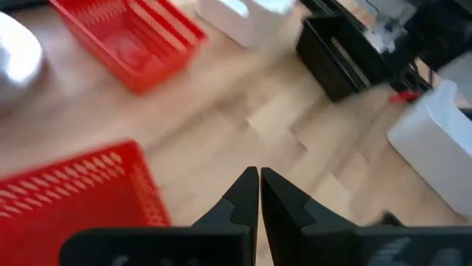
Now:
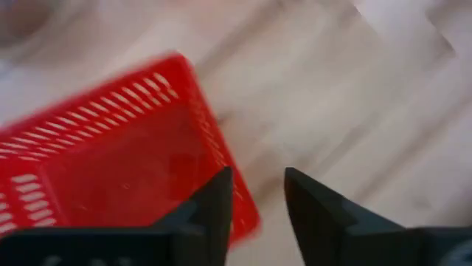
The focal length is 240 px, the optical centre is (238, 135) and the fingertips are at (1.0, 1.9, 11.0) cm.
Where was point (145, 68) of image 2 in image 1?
[105, 147]
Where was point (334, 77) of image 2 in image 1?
[236, 163]
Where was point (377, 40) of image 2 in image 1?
[262, 142]
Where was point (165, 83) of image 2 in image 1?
[118, 160]
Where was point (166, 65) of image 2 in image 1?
[121, 146]
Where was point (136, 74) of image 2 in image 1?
[97, 151]
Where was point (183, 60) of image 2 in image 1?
[135, 144]
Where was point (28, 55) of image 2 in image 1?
out of view
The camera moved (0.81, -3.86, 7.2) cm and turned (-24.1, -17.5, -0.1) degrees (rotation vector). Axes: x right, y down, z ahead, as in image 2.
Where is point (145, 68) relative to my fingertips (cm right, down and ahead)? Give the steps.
In image 1: (105, 147)
Lens distortion: small
With the camera's turn undone = (105, 147) rotated by (24.1, 17.5, 0.1) degrees = (185, 45)
Parallax in x = 185 - 145 = 40 px
Pixels from centre = 185 - 238 = -53 px
Depth = (focal length · move right - pixels from centre · move ahead) / parallax = (240 · 0.81 - (-53) · 7.2) / 40 = (194.4 - (-381.6)) / 40 = 576 / 40 = 14.4 cm
Right of the camera = (x - centre x) · depth / focal length = (145 - 238) · 14.4 / 240 = -5.6 cm
Down from the camera = (y - centre y) · depth / focal length = (68 - 135) · 14.4 / 240 = -4.0 cm
Offset = (right, down, depth) - fingertips = (-5.6, -4.0, 14.4) - (1.0, 1.9, 11.0) = (-6.6, -5.9, 3.4) cm
Would closing now pinch that exact spot? no
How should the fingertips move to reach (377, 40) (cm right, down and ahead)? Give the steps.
In image 1: (262, 142)
Lens distortion: small
With the camera's turn undone = (262, 142) rotated by (24.1, 17.5, 0.1) degrees = (348, 31)
Parallax in x = 348 - 377 = -29 px
Pixels from centre = 348 - 238 = 110 px
Depth = (focal length · move right - pixels from centre · move ahead) / parallax = (240 · 0.81 - 110 · 7.2) / (-29) = (194.4 - 792) / (-29) = -597.6 / (-29) = 20.6 cm
Right of the camera ≈ 12.1 cm
Down from the camera ≈ -8.3 cm
Offset = (right, down, depth) - fingertips = (12.1, -8.3, 20.6) - (1.0, 1.9, 11.0) = (11.1, -10.2, 9.6) cm
Would closing now pinch that exact spot? no
